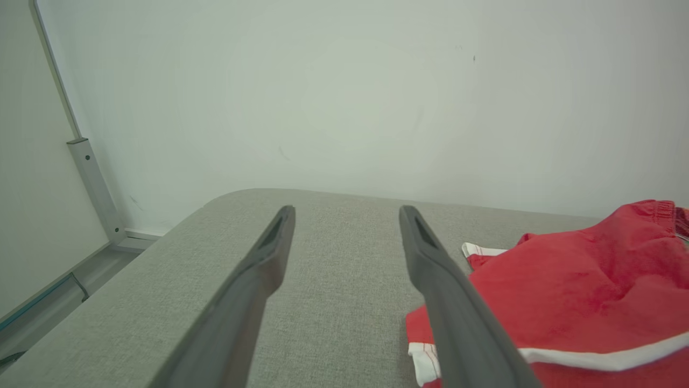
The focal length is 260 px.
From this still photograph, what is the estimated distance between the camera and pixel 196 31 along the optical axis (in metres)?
0.505

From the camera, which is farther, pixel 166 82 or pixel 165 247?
pixel 166 82

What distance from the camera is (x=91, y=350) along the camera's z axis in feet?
0.644

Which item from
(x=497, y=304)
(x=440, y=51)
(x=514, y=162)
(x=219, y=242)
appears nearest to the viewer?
(x=497, y=304)

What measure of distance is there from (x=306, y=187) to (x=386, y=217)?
292 mm

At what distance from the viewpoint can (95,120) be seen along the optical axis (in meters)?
0.611

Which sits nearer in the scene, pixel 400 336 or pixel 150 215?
pixel 400 336

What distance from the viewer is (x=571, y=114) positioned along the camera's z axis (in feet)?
1.605

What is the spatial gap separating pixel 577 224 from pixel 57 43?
42.00 inches

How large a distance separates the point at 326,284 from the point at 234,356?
7.79 inches

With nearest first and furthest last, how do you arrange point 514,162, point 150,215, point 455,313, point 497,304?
point 455,313 < point 497,304 < point 514,162 < point 150,215

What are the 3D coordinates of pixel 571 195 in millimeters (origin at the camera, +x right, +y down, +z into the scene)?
(495, 19, 553)

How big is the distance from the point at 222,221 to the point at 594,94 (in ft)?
2.251

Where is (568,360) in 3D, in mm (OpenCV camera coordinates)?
(142, 110, 157)

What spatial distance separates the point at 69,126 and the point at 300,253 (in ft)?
2.218

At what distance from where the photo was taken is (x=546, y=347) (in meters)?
0.173

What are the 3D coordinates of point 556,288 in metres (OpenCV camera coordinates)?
(0.175, 0.084, 0.209)

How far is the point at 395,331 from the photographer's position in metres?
0.207

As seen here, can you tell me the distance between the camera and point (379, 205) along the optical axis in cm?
41.2

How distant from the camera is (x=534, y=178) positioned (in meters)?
0.547

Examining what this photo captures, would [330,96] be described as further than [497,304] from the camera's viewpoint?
Yes

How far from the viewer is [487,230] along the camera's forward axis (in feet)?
1.135

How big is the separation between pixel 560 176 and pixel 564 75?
0.204m
